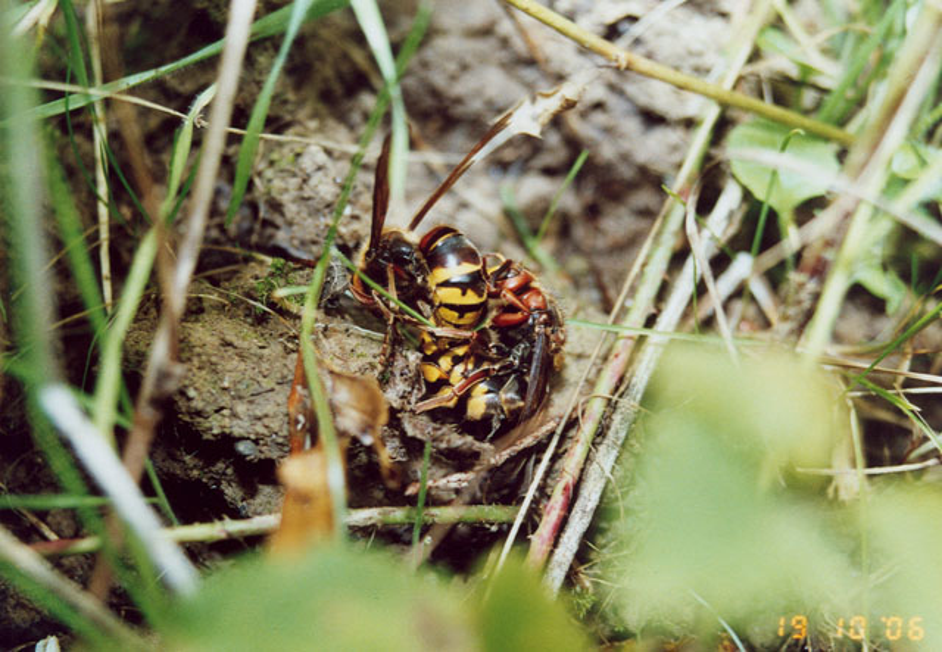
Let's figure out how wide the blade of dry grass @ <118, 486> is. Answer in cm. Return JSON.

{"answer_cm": 0.3}

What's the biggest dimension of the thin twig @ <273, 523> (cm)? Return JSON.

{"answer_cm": 5.9}

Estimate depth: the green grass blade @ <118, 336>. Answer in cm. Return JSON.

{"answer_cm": 9.2}

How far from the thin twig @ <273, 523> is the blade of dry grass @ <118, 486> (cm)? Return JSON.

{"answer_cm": 2.4}

